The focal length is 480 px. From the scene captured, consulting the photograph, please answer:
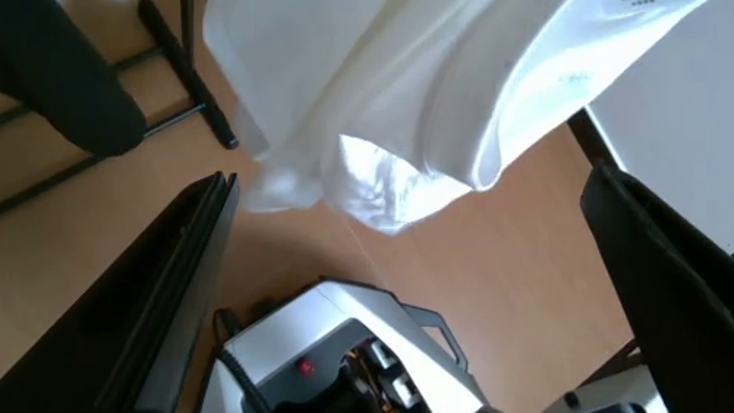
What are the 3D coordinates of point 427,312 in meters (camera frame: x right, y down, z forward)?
(0.133, 0.234, 1.058)

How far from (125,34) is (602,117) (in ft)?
4.420

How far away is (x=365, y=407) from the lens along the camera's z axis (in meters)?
0.981

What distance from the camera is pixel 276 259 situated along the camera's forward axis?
1.197 meters

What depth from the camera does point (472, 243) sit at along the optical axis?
1.414 metres

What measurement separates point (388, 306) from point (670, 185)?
3.250ft

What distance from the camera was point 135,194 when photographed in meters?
1.099

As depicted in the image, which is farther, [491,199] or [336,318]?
[491,199]

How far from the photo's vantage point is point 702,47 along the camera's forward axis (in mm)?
1130

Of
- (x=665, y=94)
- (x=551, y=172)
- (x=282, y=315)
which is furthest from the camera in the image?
(x=551, y=172)

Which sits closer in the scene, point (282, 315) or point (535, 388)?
point (282, 315)

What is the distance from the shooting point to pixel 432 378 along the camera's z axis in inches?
39.64

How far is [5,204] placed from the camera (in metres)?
1.013

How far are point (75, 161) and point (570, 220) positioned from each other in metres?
1.410

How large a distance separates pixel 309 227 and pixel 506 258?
2.010 feet

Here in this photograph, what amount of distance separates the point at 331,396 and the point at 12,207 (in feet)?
2.573

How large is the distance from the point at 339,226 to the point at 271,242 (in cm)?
18.3

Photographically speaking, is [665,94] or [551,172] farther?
[551,172]

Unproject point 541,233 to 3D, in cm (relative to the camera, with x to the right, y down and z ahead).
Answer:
(55.2, 8.5, 150.5)

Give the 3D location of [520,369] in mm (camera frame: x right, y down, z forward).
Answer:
(453, 481, 1399)

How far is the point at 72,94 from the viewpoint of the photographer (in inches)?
16.43

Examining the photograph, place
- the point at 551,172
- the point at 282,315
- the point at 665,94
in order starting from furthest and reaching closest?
the point at 551,172 > the point at 665,94 > the point at 282,315

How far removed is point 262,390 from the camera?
0.898 meters
